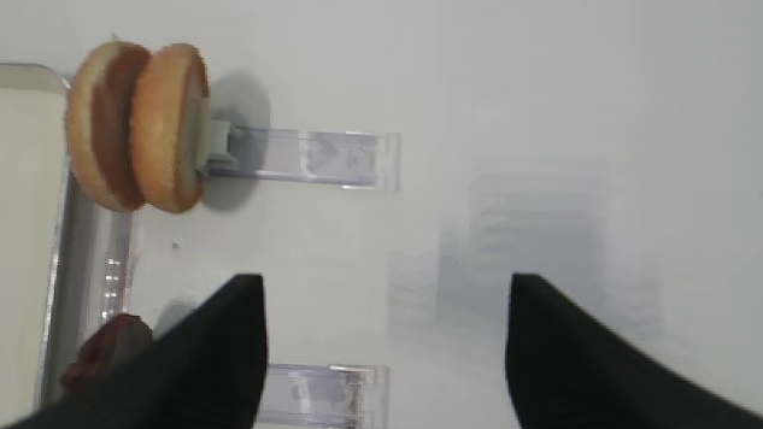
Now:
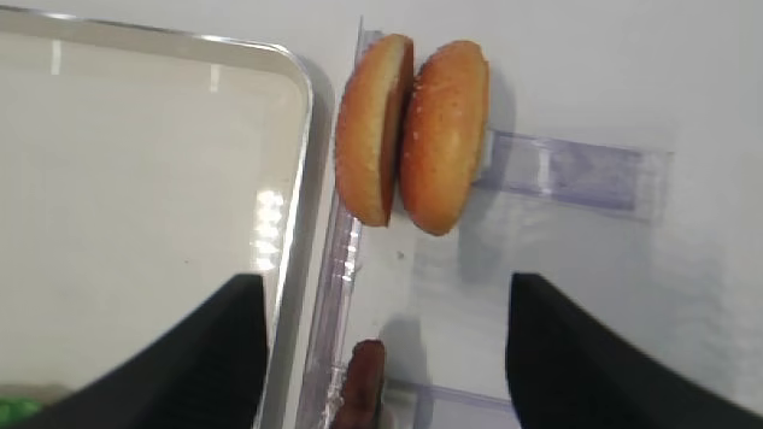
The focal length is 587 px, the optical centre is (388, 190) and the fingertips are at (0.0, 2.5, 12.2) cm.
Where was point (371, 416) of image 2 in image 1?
[102, 368]
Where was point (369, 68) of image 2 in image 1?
[84, 67]
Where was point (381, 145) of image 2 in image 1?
[91, 129]
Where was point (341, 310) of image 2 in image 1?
[121, 301]
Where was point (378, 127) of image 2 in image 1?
[86, 114]
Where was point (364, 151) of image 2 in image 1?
[78, 136]
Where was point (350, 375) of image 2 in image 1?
[91, 340]
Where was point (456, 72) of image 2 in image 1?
[160, 66]
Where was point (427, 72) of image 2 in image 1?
[142, 69]
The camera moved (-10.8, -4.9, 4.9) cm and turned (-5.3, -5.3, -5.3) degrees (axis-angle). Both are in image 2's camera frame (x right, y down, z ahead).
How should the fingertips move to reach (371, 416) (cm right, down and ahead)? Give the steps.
Same point in image 1: (102, 368)
Lens distortion: small
Corrected for the turn = (102, 368) rotated by (5.3, 5.3, 5.3) degrees = (160, 282)
Shift in x = 160 - 371 = -211 px
Pixels from centre = 160 - 388 = -228 px
Depth = (focal length · move right - pixels from centre · move ahead) / shift = (587 · (-10.8) - (-228) · 4.9) / (-211) = (-6339.6 - (-1117.2)) / (-211) = -5222.4 / (-211) = 24.8 cm
Right of the camera = (x - centre x) · depth / focal length = (371 - 388) · 24.8 / 587 = -0.7 cm
Down from the camera = (y - centre y) · depth / focal length = (416 - 190) · 24.8 / 587 = 9.5 cm
From the fingertips = (right, down, depth) - fingertips = (-0.7, 9.5, 24.8) - (0.0, 2.5, 12.2) = (-0.7, 7.0, 12.6) cm
Would closing now pinch that exact spot? no
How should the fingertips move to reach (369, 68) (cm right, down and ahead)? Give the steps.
Same point in image 1: (84, 67)
Lens distortion: small
Corrected for the turn = (84, 67) rotated by (5.3, 5.3, 5.3) degrees = (158, -9)
Shift in x = 158 - 369 = -211 px
Pixels from centre = 158 - 388 = -230 px
Depth = (focal length · move right - pixels from centre · move ahead) / shift = (587 · (-10.8) - (-230) · 4.9) / (-211) = (-6339.6 - (-1127)) / (-211) = -5212.6 / (-211) = 24.7 cm
Right of the camera = (x - centre x) · depth / focal length = (369 - 388) · 24.7 / 587 = -0.8 cm
Down from the camera = (y - centre y) · depth / focal length = (68 - 190) · 24.7 / 587 = -5.1 cm
From the fingertips = (right, down, depth) - fingertips = (-0.8, -5.1, 24.7) - (0.0, 2.5, 12.2) = (-0.8, -7.6, 12.5) cm
Would closing now pinch that exact spot? no
